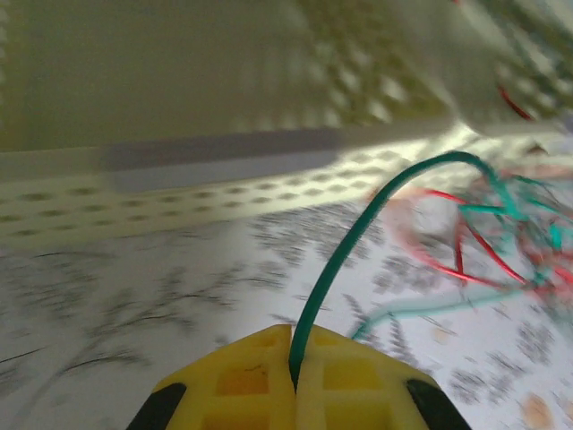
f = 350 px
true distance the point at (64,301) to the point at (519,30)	41cm
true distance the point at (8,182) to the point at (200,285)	10cm
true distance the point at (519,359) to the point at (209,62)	27cm
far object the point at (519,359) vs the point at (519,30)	the point at (519,30)
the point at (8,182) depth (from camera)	9cm
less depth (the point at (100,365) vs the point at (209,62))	the point at (100,365)
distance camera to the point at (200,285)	18cm
